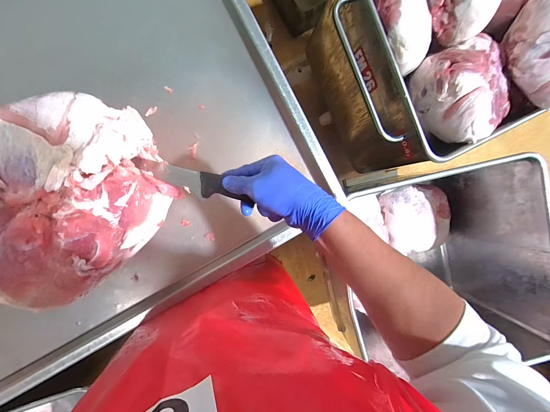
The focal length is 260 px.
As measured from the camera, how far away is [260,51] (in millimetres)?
536

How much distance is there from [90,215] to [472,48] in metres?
0.973

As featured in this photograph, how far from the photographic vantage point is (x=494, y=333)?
254 millimetres

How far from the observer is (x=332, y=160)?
1.223 metres

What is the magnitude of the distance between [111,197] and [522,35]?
3.485 feet

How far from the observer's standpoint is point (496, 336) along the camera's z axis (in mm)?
251

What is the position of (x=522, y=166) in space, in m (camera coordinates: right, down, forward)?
(0.792, -0.126, 0.817)

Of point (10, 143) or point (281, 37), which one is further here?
point (281, 37)

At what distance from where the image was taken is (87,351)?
20.11 inches

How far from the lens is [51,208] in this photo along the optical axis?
36.0cm

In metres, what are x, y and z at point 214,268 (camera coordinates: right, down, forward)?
(-0.133, 0.138, 0.563)

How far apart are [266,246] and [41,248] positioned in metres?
0.370

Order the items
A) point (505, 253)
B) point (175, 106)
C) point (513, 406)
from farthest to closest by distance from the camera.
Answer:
1. point (505, 253)
2. point (175, 106)
3. point (513, 406)

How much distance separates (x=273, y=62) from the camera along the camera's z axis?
0.543 m

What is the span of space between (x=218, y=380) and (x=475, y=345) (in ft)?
0.789

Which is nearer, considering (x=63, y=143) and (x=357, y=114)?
(x=63, y=143)

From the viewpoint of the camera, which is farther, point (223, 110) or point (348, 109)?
point (348, 109)

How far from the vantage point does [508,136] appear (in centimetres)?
150.1

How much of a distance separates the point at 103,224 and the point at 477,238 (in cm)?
130.3

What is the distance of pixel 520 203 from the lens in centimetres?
86.6

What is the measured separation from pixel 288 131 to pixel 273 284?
365mm

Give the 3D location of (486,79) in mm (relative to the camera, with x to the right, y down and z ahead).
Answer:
(574, -342, 693)

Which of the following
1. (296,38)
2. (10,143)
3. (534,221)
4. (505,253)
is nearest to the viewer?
(10,143)
